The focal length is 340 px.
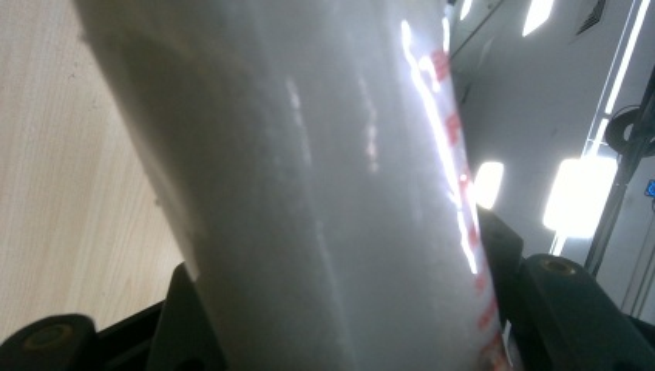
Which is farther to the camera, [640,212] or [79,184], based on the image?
[640,212]

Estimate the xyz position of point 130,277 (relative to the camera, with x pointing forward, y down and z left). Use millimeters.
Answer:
(177, 49, 104)

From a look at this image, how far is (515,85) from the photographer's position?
170.6cm

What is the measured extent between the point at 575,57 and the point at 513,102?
1.151 feet

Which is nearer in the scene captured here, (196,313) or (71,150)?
(196,313)

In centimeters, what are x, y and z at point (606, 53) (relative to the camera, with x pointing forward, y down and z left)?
(160.6, -63.5, -134.6)

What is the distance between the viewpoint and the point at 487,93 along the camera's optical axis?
1.735m

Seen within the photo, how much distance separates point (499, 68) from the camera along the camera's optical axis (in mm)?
1732

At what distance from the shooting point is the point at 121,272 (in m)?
0.172

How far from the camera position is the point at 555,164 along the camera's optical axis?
161.8 cm

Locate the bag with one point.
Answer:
(309, 186)

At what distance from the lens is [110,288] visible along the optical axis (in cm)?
16.9

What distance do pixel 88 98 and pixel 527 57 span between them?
2.026 m

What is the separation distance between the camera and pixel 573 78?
164.3 centimetres

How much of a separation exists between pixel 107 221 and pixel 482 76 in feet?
6.336

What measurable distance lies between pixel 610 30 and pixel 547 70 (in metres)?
0.309

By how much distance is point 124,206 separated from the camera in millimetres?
164

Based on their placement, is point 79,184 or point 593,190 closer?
point 79,184
